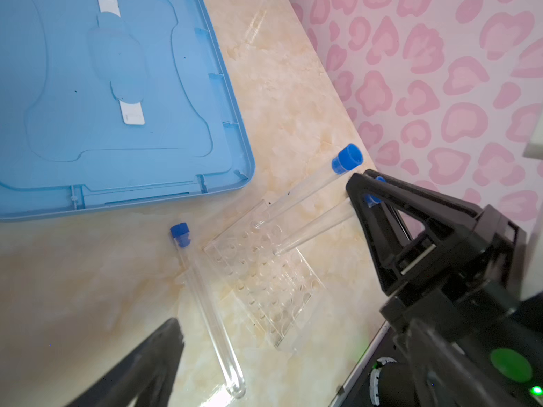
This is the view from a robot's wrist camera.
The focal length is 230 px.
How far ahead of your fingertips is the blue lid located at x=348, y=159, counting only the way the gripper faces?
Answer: 9.9 cm
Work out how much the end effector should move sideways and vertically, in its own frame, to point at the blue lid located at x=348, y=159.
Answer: 4.2 cm right, 3.5 cm up
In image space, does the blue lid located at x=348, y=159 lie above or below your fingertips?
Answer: above
